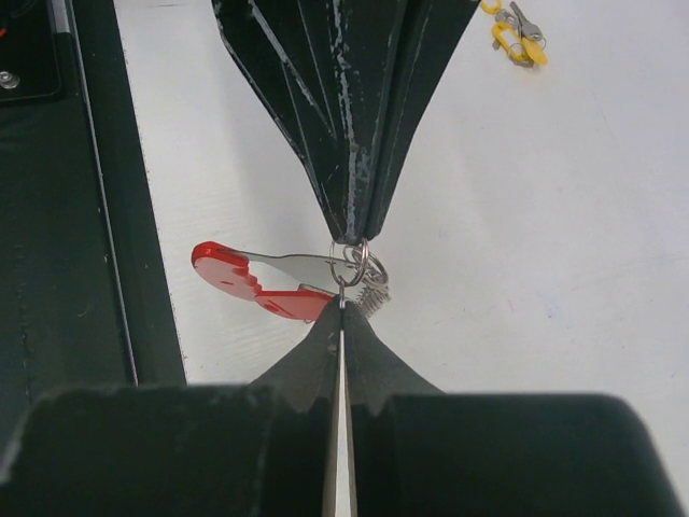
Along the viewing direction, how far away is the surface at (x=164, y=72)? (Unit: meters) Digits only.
0.363
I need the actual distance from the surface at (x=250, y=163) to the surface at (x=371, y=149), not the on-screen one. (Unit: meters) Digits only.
0.262
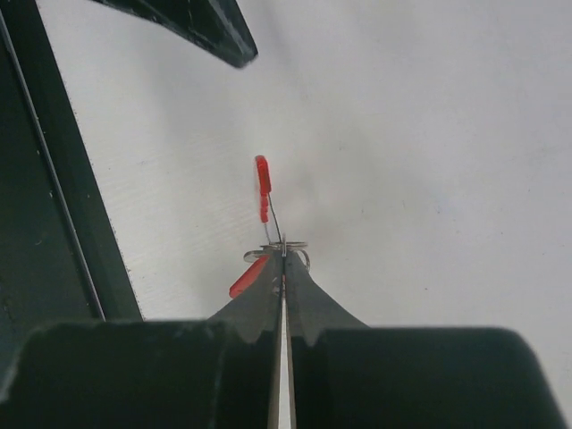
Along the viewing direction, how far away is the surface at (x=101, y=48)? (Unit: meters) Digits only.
0.324
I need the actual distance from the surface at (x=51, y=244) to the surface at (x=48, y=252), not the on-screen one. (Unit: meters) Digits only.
0.007
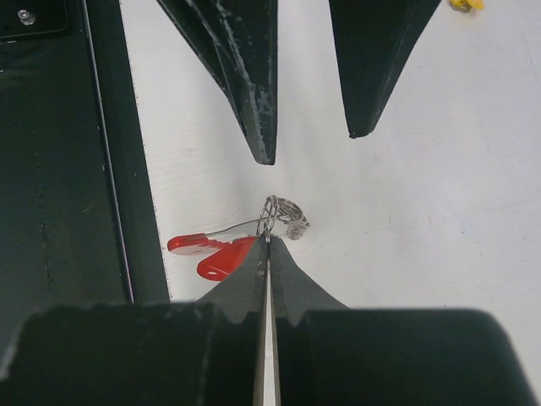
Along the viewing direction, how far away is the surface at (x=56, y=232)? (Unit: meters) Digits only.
0.297
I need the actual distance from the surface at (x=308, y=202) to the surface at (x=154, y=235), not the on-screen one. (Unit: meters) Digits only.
0.152
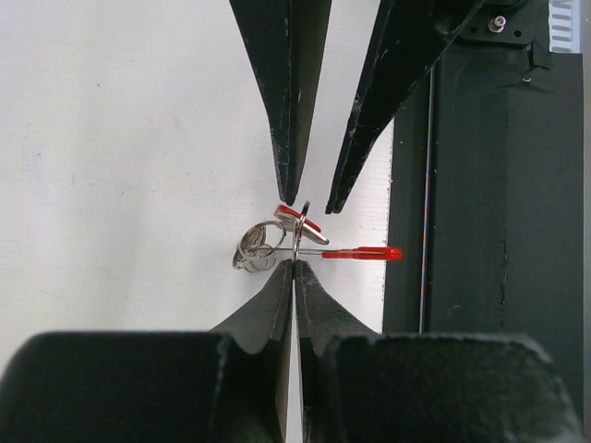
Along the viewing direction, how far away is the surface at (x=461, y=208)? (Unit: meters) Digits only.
0.309
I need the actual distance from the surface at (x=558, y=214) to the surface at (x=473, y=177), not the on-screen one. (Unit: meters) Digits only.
0.079
